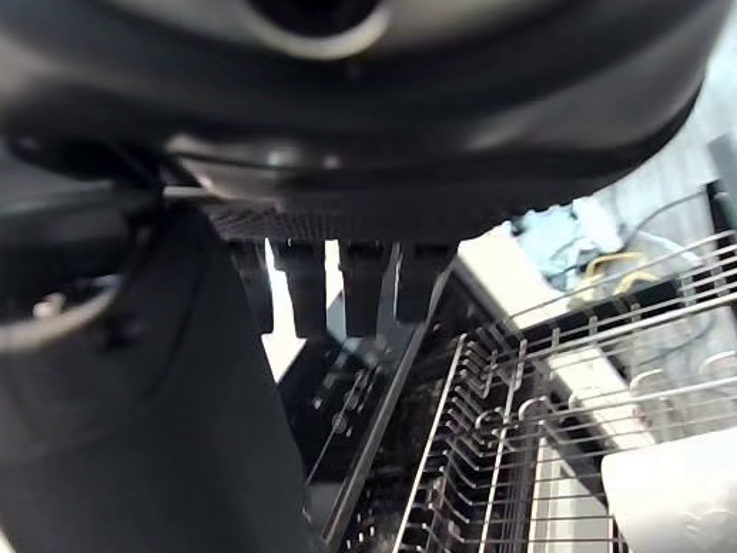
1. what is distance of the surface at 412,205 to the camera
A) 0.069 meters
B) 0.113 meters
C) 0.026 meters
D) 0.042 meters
A
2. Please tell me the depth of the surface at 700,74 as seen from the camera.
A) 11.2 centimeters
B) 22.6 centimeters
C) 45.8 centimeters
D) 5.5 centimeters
D
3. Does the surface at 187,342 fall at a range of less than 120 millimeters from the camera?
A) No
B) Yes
B
